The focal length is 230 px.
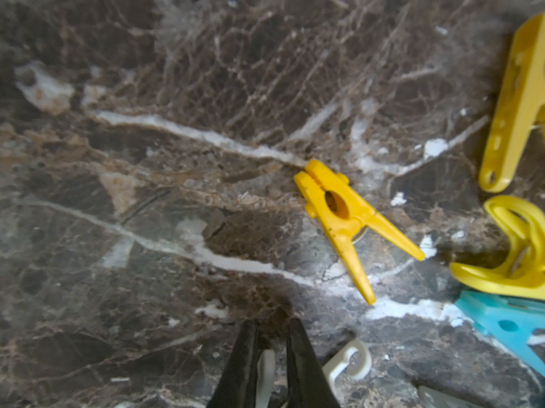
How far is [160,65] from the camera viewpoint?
7.5cm

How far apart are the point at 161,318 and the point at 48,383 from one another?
0.05 metres

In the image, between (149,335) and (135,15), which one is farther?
(149,335)

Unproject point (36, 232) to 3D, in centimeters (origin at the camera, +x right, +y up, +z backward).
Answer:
(-8.4, -0.9, -8.1)

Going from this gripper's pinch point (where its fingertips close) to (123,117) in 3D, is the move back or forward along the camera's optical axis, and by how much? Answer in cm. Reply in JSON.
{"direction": "back", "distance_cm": 1.9}

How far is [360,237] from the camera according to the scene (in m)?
0.09

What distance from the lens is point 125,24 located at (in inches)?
2.82

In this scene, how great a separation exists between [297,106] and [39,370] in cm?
14.1

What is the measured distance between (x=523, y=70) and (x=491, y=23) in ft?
0.07

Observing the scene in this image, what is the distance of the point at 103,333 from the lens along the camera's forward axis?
91 mm

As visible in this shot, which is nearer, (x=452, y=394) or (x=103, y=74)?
(x=103, y=74)

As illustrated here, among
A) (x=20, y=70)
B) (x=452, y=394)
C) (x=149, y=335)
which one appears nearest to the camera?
(x=20, y=70)

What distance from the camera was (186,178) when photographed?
0.08 metres

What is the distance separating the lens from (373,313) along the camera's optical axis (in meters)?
0.10

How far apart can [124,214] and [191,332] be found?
51mm

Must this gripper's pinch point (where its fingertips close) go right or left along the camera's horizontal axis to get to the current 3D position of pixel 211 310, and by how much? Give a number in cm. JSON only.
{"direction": "left", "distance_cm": 2.4}

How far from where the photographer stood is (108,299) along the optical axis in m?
0.09

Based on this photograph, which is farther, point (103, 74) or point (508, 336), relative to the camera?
point (508, 336)

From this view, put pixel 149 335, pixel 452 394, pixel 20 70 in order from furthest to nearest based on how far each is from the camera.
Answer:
pixel 452 394 → pixel 149 335 → pixel 20 70

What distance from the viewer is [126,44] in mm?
73

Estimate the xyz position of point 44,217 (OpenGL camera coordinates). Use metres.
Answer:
(-0.081, -0.004, -0.080)

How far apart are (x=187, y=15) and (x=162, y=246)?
0.07 m

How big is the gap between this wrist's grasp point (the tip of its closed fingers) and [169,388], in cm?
5.0

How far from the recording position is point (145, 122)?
0.255 feet

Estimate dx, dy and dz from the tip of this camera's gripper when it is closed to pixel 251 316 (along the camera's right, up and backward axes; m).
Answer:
(-0.008, 0.007, 0.000)

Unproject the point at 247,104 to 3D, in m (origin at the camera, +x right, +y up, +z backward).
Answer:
(-0.009, 0.033, -0.080)

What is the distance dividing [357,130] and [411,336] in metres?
0.09
